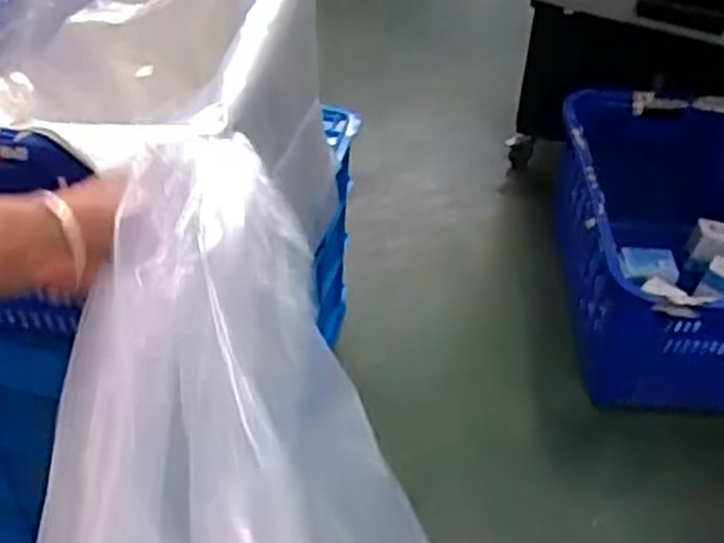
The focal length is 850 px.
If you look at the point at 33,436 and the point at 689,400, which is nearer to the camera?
the point at 33,436

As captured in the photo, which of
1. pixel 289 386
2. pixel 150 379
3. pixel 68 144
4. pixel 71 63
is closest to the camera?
pixel 150 379

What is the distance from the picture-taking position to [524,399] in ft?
5.95

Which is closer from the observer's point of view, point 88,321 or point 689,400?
point 88,321

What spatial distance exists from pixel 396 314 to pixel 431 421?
0.27 meters

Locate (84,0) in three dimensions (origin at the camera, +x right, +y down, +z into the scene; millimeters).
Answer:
(-418, -408, 1292)

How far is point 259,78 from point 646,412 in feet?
3.87

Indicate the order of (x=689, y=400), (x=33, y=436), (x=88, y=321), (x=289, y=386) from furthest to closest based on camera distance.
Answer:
(x=689, y=400), (x=33, y=436), (x=289, y=386), (x=88, y=321)

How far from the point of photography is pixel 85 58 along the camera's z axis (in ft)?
4.15

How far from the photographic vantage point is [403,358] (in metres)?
1.83

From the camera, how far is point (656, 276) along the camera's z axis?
197.1 cm

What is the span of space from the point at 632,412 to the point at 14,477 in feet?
3.98

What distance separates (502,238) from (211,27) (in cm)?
103.0

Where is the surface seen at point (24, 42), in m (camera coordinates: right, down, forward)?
(-0.497, -0.337, 1.261)

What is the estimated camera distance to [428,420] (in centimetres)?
175.3

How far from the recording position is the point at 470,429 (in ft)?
5.77

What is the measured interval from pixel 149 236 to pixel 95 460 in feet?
0.42

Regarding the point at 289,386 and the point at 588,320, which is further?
the point at 588,320

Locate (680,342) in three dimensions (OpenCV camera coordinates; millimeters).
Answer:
(596, 135, 1585)

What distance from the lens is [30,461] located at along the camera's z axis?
118.3 cm

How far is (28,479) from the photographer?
3.959 feet

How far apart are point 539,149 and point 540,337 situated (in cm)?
58.1

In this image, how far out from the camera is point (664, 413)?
1772 mm
